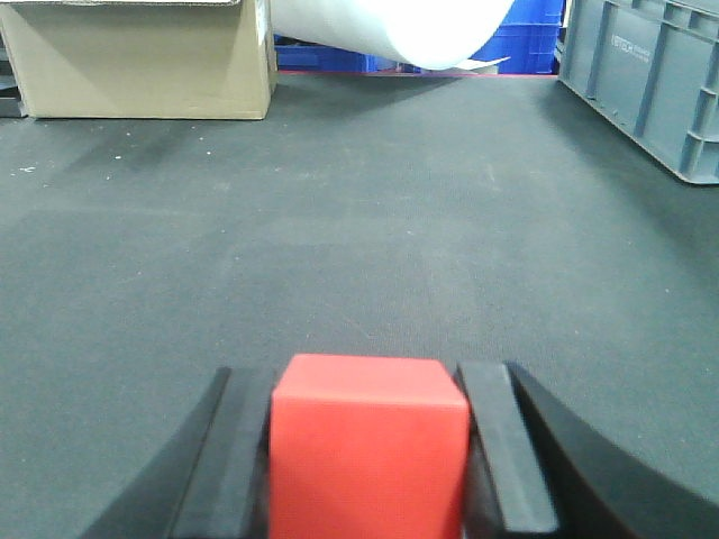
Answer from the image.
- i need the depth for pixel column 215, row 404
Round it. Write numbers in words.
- Nine centimetres.
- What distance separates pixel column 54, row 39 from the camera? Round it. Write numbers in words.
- Ninety-seven centimetres.
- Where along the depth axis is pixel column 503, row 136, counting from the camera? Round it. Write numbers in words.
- Ninety-five centimetres.
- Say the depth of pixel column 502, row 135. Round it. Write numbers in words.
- Ninety-six centimetres.
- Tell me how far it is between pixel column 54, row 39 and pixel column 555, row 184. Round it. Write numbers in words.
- Eighty-seven centimetres.
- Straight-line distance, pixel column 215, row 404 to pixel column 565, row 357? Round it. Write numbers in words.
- Forty-five centimetres.
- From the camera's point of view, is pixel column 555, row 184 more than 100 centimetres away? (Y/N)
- N.
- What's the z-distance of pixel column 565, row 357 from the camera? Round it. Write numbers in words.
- Forty-nine centimetres.
